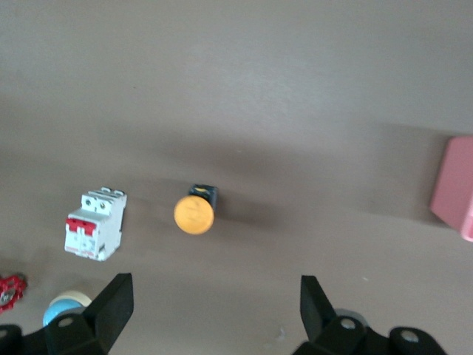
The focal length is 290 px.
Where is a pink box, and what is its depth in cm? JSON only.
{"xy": [457, 188], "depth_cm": 30.6}
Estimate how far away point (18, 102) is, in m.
0.354
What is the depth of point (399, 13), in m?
0.314
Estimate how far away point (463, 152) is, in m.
0.307
